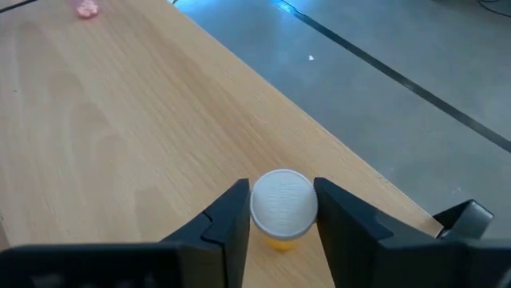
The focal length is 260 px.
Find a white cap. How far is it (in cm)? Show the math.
Location: (283, 197)
Edges: (283, 169), (283, 239)
Size in pixels = 239 - 169 = 70 px
Real size: about 2.6 cm
Depth = focal length * real size / size in pixels = 260 * 2.6 / 70 = 9.7 cm
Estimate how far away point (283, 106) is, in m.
0.198
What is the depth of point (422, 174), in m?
1.247
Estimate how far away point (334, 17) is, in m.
1.865
